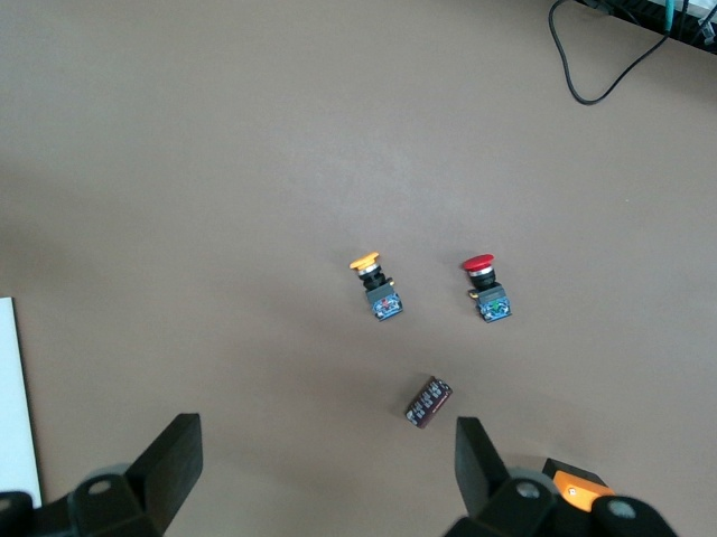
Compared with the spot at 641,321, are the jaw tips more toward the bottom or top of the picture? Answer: bottom
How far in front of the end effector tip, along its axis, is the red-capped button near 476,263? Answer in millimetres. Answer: 361
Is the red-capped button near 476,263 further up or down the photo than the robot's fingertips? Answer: up
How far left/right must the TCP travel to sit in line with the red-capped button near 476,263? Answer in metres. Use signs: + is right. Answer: +0.15
